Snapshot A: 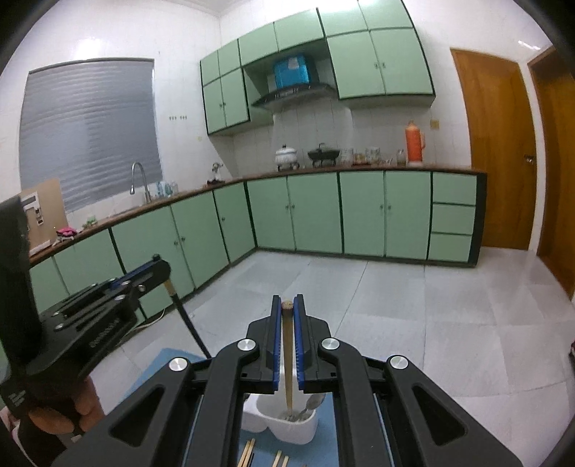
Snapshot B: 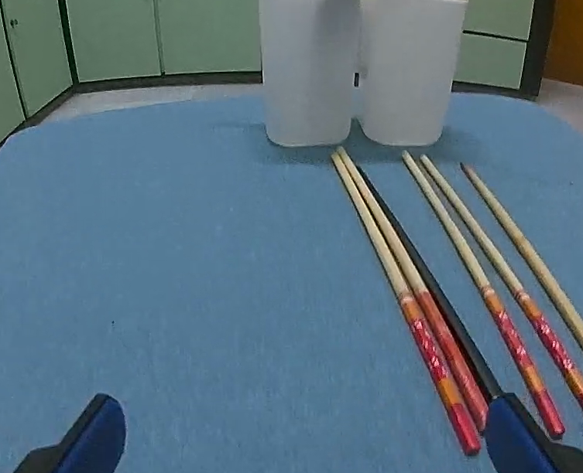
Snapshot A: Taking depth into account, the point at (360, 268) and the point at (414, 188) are 0.76 meters apart.
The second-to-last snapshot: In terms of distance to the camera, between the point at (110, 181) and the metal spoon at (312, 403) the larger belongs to the point at (110, 181).
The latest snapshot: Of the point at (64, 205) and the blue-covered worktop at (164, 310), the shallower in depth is the blue-covered worktop at (164, 310).
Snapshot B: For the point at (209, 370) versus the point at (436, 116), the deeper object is the point at (436, 116).
